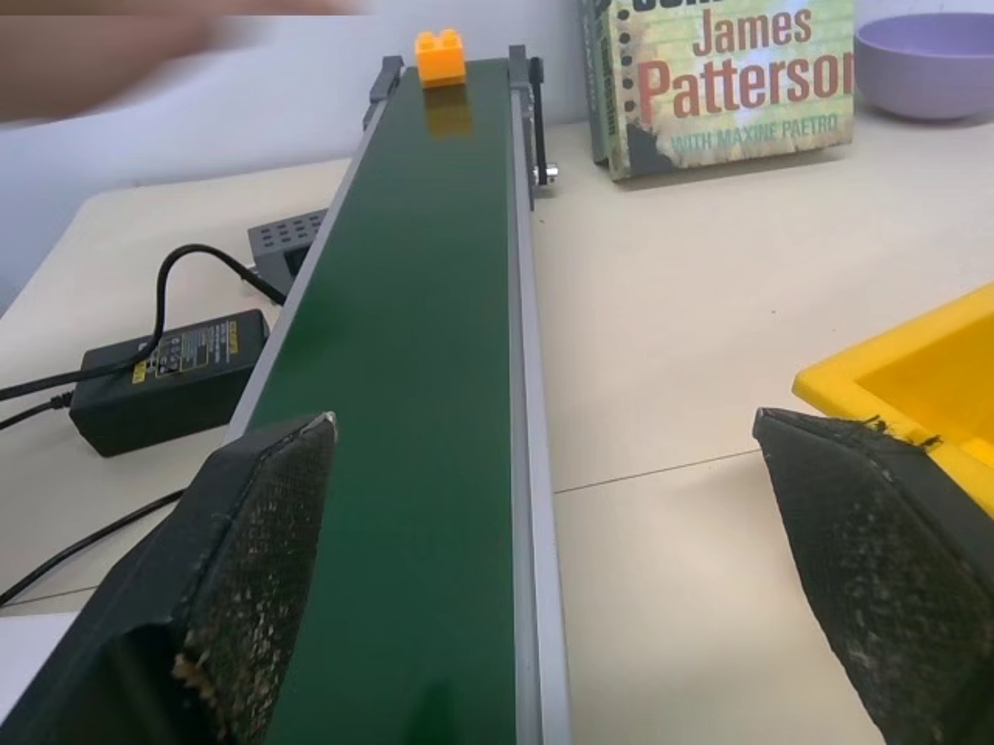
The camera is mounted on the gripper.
Q: In the picture, would the yellow-orange block @ (440, 55) be moved right or left to get to the black power adapter?
A: left
Q: In terms of width, is the yellow-orange block @ (440, 55) smaller than 57 mm?
A: yes
Q: Regarding the picture, is the black power adapter down or up from the yellow-orange block @ (440, 55)?
A: down
Q: which direction in depth does the yellow-orange block @ (440, 55) travel to get to the black power adapter: farther from the camera or closer to it?
A: closer
